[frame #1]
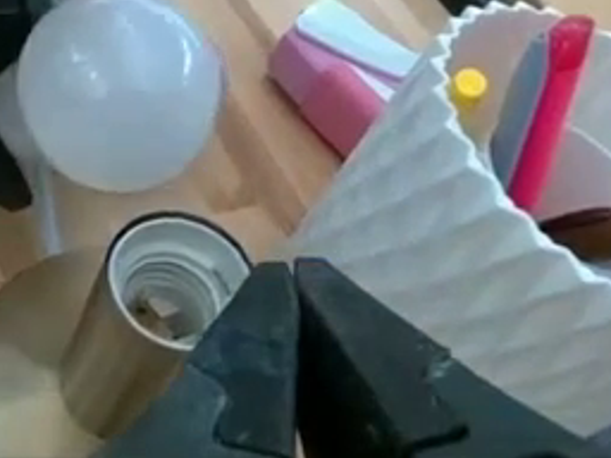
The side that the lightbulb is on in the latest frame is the left.
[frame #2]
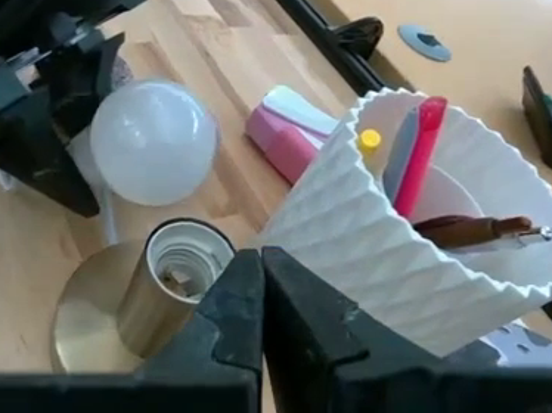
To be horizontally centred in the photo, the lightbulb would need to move right.
